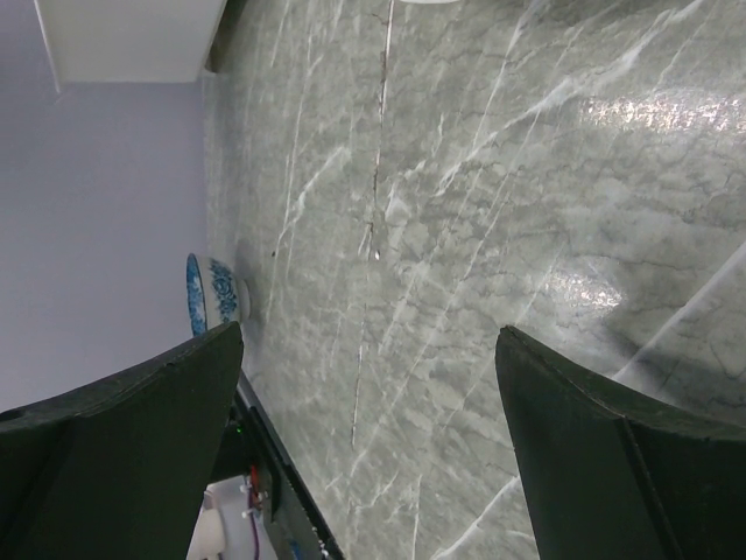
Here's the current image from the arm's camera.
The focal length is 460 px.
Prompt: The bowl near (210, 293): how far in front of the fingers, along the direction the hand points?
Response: ~212 millimetres

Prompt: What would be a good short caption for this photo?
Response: Two dark gripper fingers reach over a mostly bare counter with a patterned bowl off to one side.

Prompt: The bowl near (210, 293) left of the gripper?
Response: Yes

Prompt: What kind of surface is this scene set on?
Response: A glossy grey marble-look countertop

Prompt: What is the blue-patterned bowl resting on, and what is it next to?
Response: The bowl is on the grey marbled surface, next to the pale wall.

